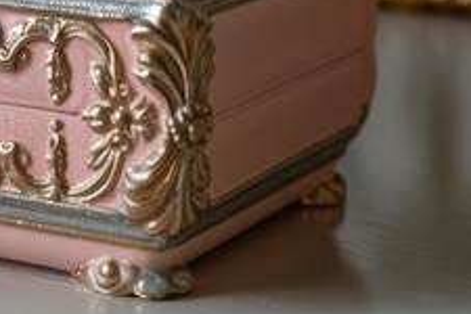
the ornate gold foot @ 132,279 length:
2.3 centimeters
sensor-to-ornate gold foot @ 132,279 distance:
55.7 centimeters
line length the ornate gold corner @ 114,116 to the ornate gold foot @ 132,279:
3.4 centimeters
